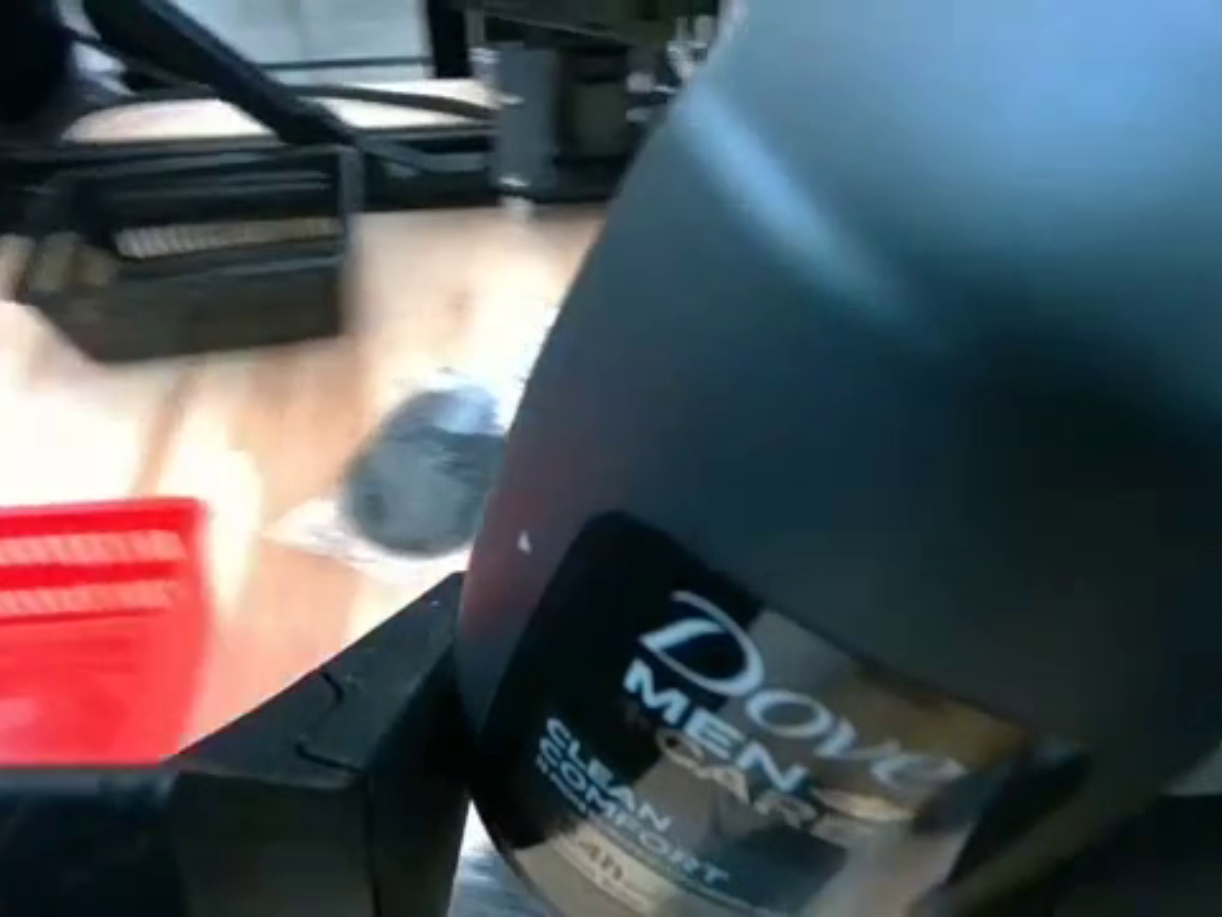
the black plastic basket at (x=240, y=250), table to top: 5.1 cm
